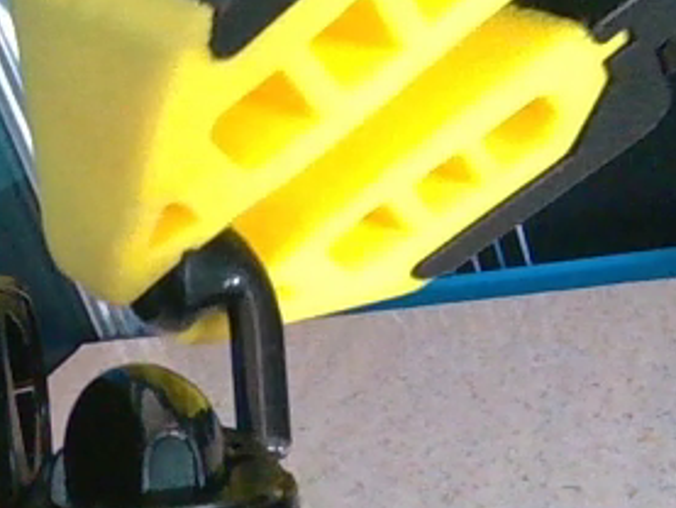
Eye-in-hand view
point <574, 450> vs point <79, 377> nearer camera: point <574, 450>
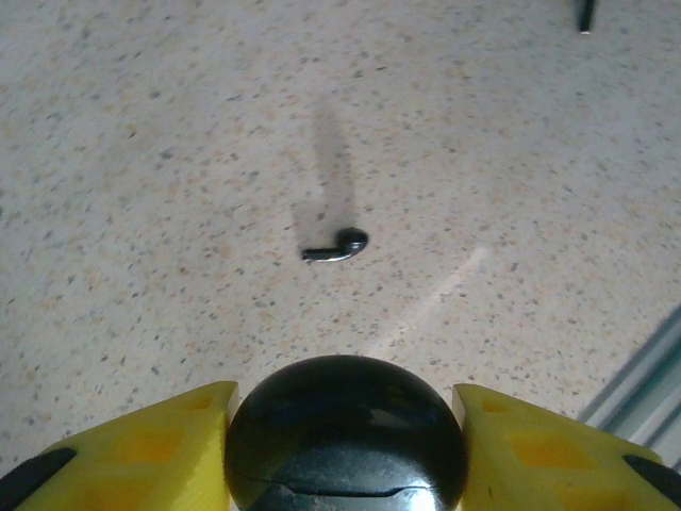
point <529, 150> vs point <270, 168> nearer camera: point <270, 168>
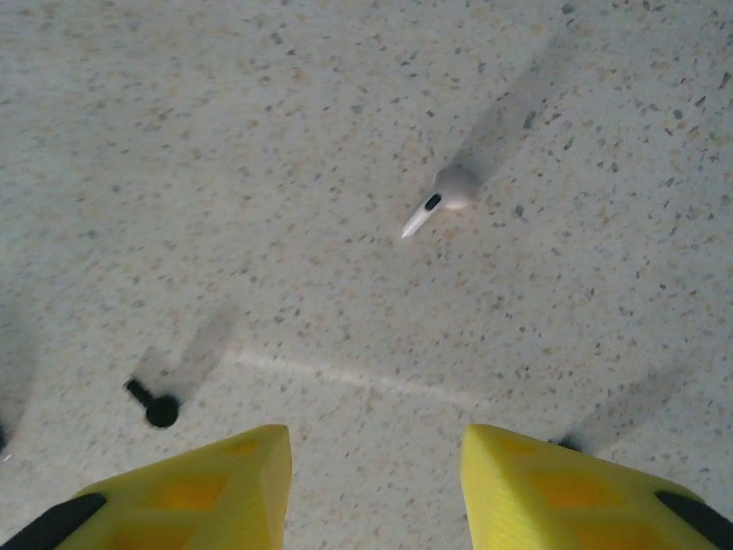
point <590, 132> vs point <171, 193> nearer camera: point <590, 132>
